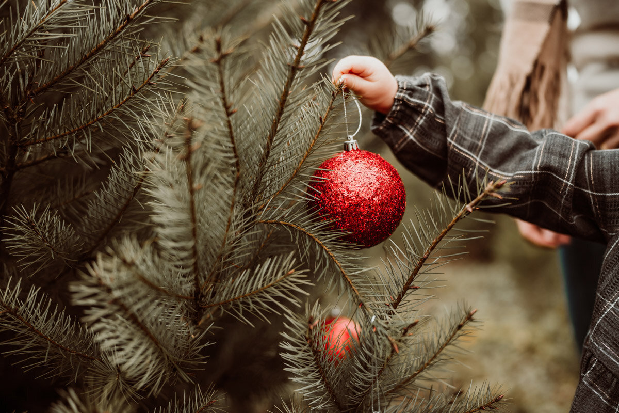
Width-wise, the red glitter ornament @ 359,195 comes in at 8 cm.
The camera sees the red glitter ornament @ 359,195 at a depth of 40 cm.
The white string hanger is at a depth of 44 cm.
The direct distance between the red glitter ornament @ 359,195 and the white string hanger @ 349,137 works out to 7 cm.
